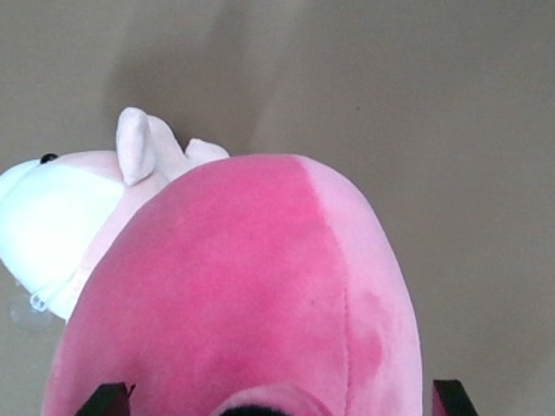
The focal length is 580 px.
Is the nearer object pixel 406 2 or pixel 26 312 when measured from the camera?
pixel 406 2

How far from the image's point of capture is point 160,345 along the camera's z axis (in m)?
0.163

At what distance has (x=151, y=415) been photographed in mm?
156

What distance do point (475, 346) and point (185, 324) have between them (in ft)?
1.479

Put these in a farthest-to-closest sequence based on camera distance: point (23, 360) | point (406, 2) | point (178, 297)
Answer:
point (23, 360) > point (406, 2) > point (178, 297)

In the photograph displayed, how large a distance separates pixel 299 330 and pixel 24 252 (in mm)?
230

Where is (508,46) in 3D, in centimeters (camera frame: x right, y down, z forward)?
(18.6, -13.0, 44.9)

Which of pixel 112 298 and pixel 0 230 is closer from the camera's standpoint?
pixel 112 298

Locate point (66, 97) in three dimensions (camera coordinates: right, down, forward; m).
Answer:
(-0.167, -0.088, 0.466)

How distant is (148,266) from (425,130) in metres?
0.347

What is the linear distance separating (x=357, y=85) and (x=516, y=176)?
162mm

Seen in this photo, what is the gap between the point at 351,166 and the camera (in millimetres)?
485

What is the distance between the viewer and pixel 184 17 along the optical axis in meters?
0.444

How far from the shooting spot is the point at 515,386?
563 mm

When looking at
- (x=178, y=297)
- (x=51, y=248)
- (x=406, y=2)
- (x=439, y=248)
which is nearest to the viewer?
(x=178, y=297)

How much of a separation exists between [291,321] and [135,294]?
0.050 metres

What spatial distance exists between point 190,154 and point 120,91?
77 mm

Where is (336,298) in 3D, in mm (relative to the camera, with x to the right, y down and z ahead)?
(16, 25, 158)

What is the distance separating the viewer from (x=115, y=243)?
201mm

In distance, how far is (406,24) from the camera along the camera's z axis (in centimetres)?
44.4

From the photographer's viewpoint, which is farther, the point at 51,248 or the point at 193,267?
the point at 51,248

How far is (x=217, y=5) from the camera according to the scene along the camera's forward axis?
441 mm

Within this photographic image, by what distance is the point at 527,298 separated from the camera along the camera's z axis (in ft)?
1.734
